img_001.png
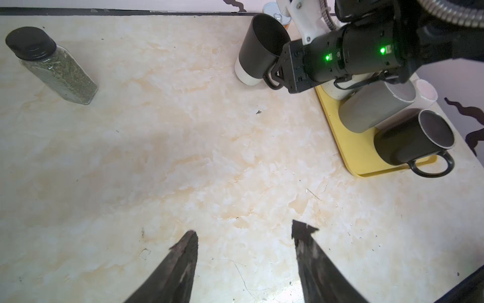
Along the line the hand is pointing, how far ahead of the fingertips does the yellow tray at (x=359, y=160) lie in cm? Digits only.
25.8
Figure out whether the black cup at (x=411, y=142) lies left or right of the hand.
right
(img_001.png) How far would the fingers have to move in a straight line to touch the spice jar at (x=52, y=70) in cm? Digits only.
33.9
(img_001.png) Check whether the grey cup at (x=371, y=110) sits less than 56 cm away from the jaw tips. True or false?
True
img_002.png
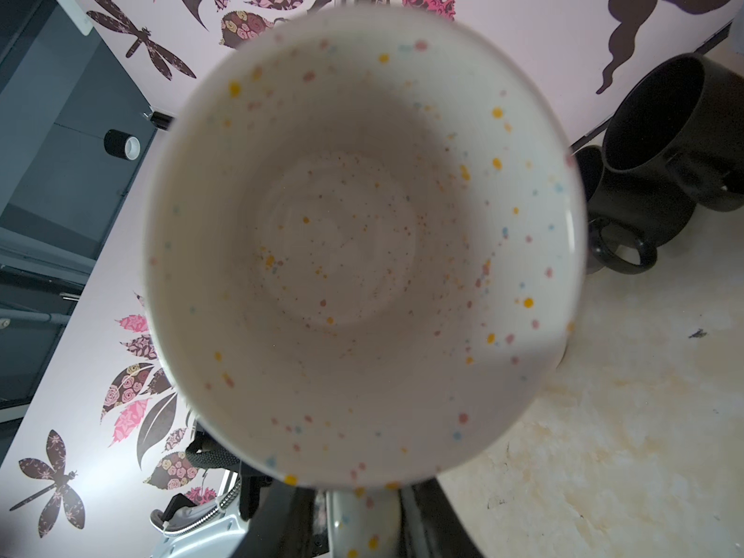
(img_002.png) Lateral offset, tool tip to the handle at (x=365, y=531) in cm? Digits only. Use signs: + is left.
-0.3
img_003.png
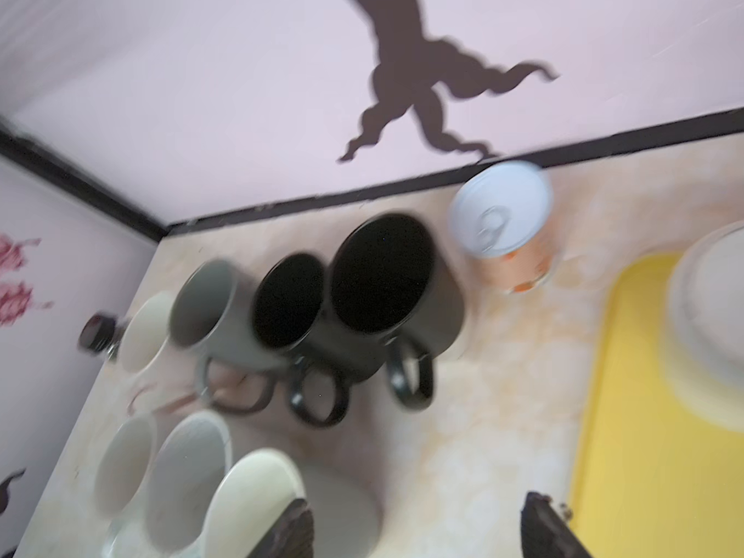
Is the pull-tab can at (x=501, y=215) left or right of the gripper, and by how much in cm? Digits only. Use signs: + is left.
-6.6
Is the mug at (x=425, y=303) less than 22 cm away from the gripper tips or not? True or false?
True
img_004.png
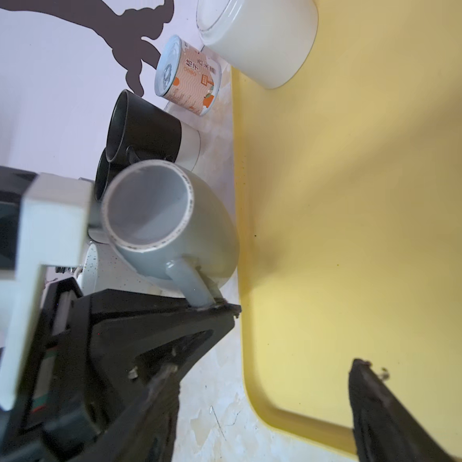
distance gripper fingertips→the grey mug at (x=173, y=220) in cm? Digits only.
9.0
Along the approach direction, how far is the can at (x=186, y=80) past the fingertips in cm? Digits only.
31.8
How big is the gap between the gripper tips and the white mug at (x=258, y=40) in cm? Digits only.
22.9
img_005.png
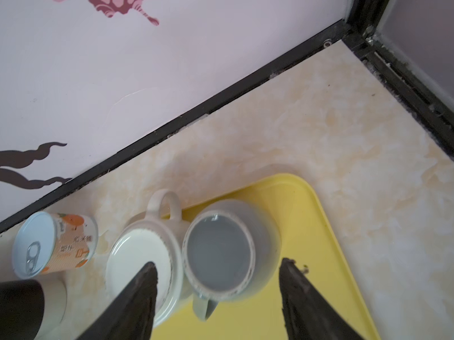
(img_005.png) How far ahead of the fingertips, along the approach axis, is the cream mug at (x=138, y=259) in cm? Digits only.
5.3
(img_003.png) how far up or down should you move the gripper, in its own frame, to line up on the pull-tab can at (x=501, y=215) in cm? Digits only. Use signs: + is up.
2.1
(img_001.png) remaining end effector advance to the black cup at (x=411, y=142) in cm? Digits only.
23.2
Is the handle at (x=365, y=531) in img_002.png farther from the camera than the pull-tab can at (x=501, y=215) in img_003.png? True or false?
False
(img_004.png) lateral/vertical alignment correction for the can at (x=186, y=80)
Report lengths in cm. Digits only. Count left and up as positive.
(9.2, 8.9)
